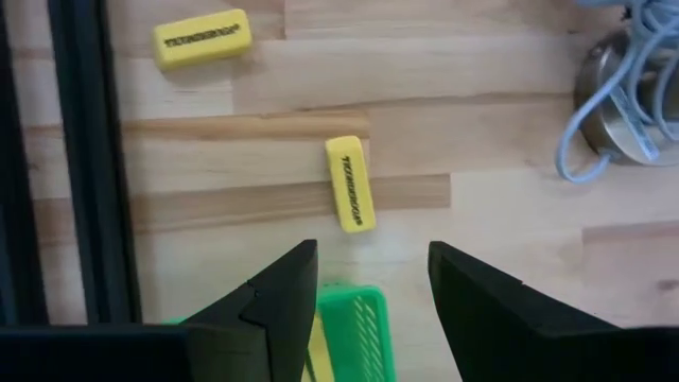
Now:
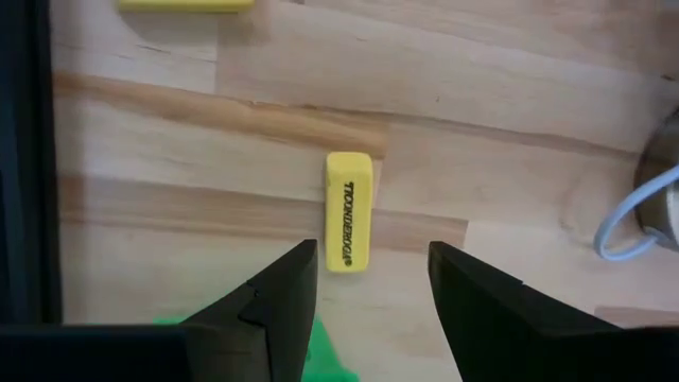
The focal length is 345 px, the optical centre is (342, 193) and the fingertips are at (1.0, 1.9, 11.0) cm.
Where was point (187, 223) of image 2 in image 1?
[227, 218]
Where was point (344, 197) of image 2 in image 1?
[344, 169]
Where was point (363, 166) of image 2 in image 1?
[353, 143]
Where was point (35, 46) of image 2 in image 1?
[110, 105]
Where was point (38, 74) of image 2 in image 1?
[112, 126]
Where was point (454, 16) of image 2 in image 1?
[396, 24]
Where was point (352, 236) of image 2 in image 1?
[358, 199]
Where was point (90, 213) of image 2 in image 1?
[155, 224]
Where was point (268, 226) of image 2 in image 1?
[291, 209]
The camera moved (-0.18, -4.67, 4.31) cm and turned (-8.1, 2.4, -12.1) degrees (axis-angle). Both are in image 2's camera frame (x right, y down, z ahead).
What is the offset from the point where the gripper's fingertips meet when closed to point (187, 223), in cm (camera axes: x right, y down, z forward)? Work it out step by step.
Match in image 1: (227, 218)
Lens distortion: small
Corrected for the turn = (227, 218) rotated by (8.1, -2.4, 12.1) degrees = (213, 143)
Shift in y = 143 - 223 = -80 px
Pixels from centre = 143 - 193 = -50 px
Depth = (focal length * move down - pixels from centre * move ahead) / shift = (345 * (-4.67) - (-50) * 4.31) / (-80) = (-1611.15 - (-215.5)) / (-80) = -1395.65 / (-80) = 17.4 cm
Right of the camera = (x - centre x) * depth / focal length = (187 - 342) * 17.4 / 345 = -7.8 cm
Down from the camera = (y - centre y) * depth / focal length = (223 - 193) * 17.4 / 345 = 1.5 cm
From the fingertips = (right, down, depth) - fingertips = (-7.8, 1.5, 17.4) - (1.0, 1.9, 11.0) = (-8.8, -0.4, 6.4) cm
Between the fingers? no
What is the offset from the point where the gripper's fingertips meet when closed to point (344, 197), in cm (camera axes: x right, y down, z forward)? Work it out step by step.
Match in image 1: (344, 169)
Lens distortion: small
Corrected for the turn = (344, 169) rotated by (8.1, -2.4, 12.1) degrees = (340, 119)
Shift in y = 119 - 197 = -78 px
Pixels from centre = 119 - 193 = -74 px
Depth = (focal length * move down - pixels from centre * move ahead) / shift = (345 * (-4.67) - (-74) * 4.31) / (-78) = (-1611.15 - (-318.94)) / (-78) = -1292.21 / (-78) = 16.6 cm
Right of the camera = (x - centre x) * depth / focal length = (344 - 342) * 16.6 / 345 = 0.1 cm
Down from the camera = (y - centre y) * depth / focal length = (197 - 193) * 16.6 / 345 = 0.2 cm
From the fingertips = (right, down, depth) - fingertips = (0.1, 0.2, 16.6) - (1.0, 1.9, 11.0) = (-0.9, -1.7, 5.6) cm
Between the fingers? no
